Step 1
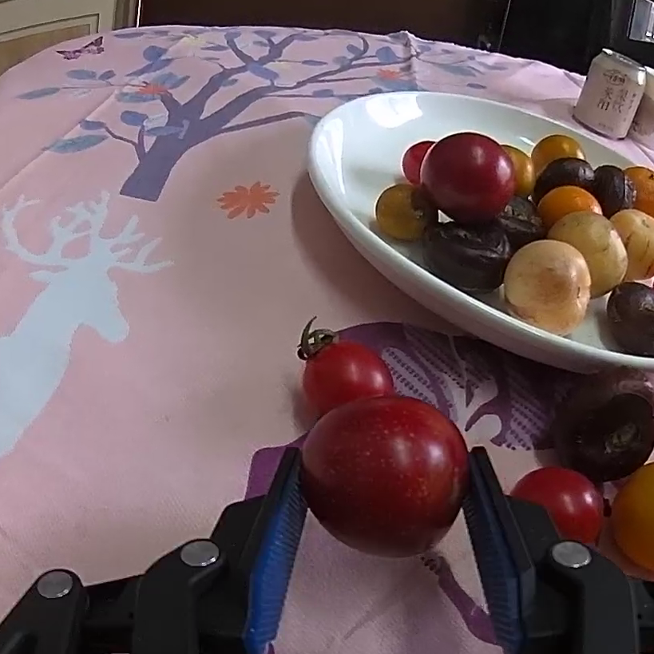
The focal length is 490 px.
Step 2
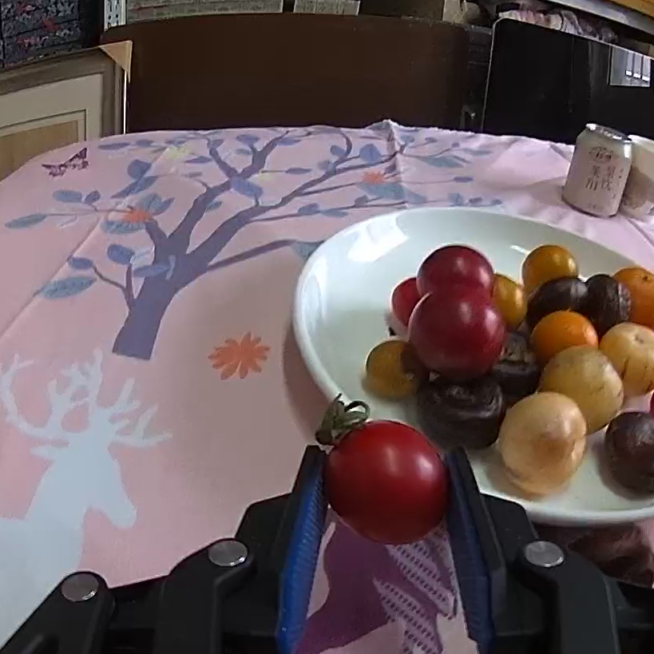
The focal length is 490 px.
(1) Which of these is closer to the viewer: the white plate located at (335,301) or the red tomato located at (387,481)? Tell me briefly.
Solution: The red tomato sits closer.
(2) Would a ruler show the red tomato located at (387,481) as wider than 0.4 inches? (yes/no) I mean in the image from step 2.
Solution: Yes
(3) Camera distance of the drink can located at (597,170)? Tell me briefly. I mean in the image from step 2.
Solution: Depth: 17.9 inches.
